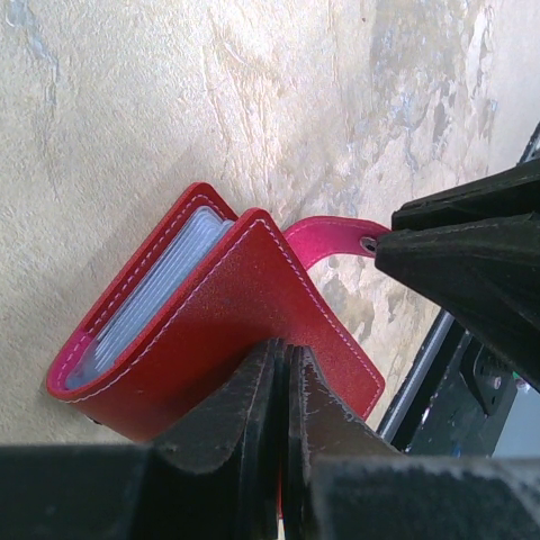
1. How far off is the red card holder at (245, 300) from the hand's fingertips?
Roughly 0.8 inches.
